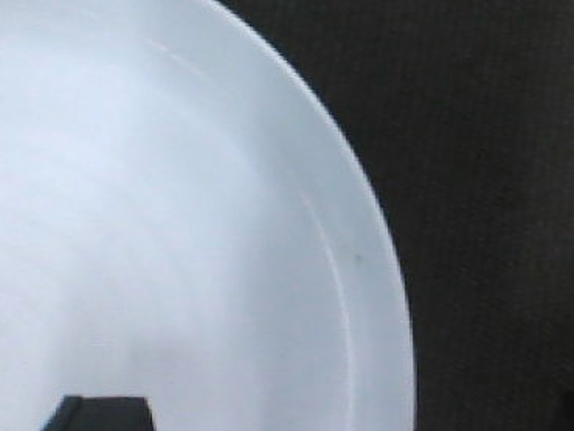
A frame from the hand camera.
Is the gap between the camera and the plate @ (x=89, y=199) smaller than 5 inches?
no
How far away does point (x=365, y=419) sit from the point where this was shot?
5.9 inches
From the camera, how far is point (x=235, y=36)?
6.2 inches
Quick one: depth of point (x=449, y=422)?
6.5 inches
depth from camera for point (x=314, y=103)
6.2 inches
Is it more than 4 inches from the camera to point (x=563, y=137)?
yes
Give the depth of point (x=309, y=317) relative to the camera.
6.1 inches
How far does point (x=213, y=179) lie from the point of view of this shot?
6.5 inches
